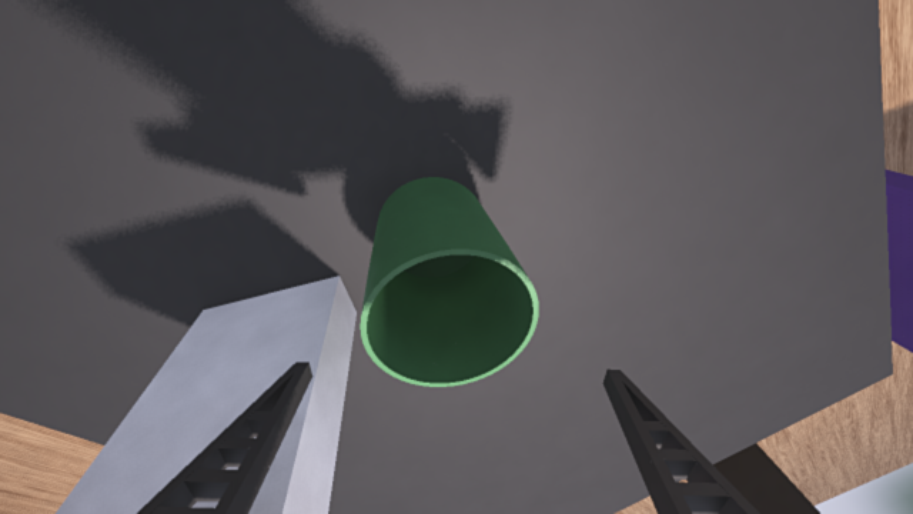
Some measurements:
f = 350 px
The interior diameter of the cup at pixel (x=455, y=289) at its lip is 7.4 centimetres.
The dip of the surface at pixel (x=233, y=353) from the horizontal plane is 90°.
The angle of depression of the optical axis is 58°.
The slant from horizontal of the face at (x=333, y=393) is 90°.
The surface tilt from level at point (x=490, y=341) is 89°.
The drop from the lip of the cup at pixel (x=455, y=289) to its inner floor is 9.0 centimetres.
